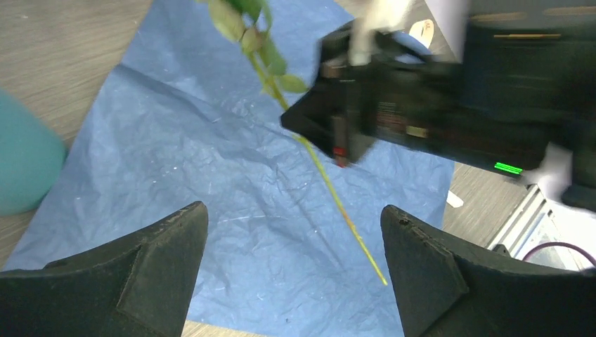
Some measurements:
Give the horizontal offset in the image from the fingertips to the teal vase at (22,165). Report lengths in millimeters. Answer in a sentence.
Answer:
Measured sideways from the fingers, the position of the teal vase at (22,165) is 209 millimetres left.
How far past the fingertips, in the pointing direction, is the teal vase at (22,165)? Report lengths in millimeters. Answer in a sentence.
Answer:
Measured along the approach axis, the fingertips are short of the teal vase at (22,165) by 69 millimetres.
